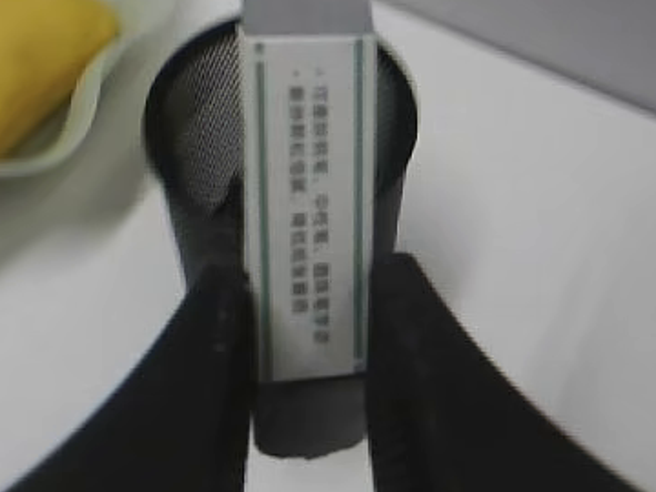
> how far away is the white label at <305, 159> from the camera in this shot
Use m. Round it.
around 0.10 metres
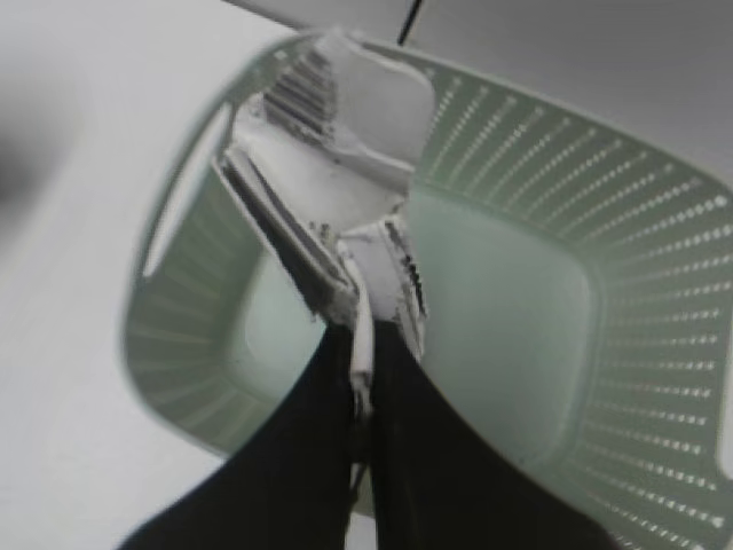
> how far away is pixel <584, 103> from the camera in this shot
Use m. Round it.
around 0.28 metres
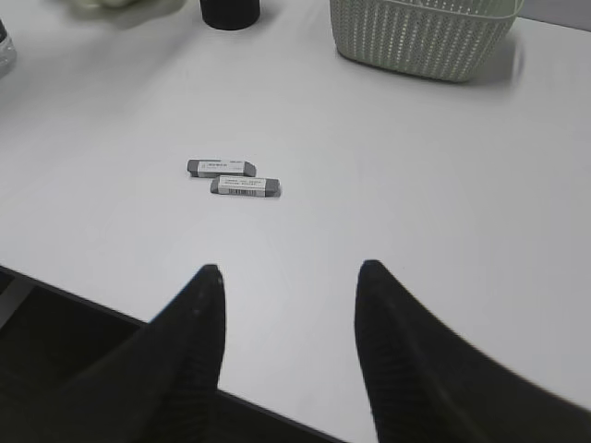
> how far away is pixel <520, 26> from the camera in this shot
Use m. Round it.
around 0.58 metres
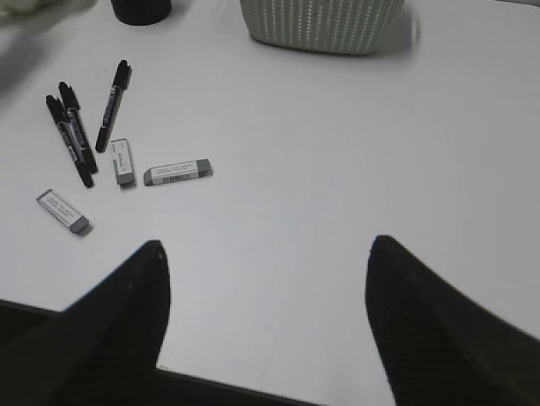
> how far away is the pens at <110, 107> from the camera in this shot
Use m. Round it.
around 0.46 metres
